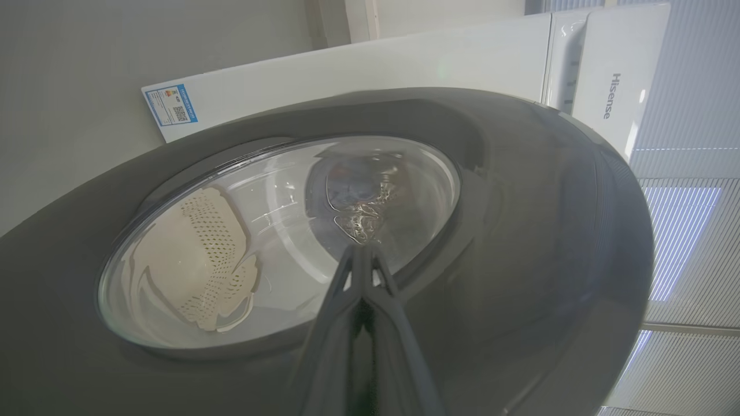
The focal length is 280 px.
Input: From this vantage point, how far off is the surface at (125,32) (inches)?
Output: 19.8 inches
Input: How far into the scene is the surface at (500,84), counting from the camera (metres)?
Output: 0.350 metres
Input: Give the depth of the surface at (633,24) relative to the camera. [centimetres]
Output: 28.6 centimetres
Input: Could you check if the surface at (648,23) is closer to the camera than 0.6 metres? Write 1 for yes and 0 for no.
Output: 1
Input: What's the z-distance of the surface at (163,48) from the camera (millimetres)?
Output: 568 millimetres
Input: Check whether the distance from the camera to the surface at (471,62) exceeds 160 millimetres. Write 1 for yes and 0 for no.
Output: 1
